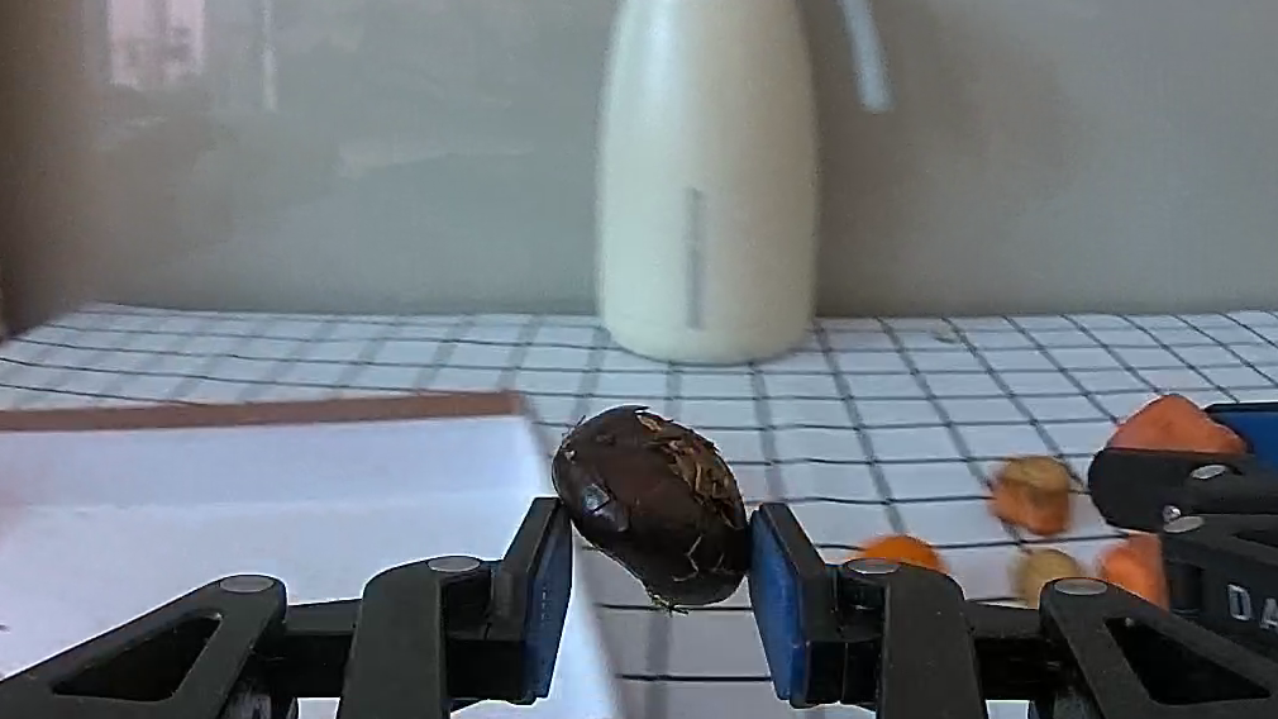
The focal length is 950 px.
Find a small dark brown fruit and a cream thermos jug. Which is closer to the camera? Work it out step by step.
Small dark brown fruit: pixel (652, 494), depth: about 14.7 cm
Cream thermos jug: pixel (709, 122), depth: about 53.2 cm
Comparison: 14.7 < 53.2
Closer to the camera: small dark brown fruit
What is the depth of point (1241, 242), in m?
0.660
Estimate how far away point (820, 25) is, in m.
0.622
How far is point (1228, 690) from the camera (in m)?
0.072
